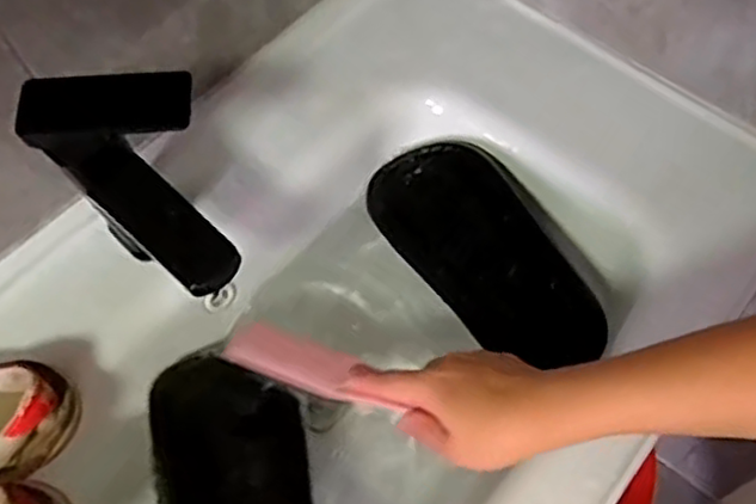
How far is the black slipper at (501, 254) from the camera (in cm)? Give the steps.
Edge pixels: (404, 152), (587, 361)
True size across the view ≈ 23.5 cm
Apparent size = sqrt((587 - 404)^2 + (361 - 152)^2) = 278 px
Focal length ≈ 760 px
Distance from the camera = focal length * true size / apparent size = 760 * 23.5 / 278 = 64.2 cm
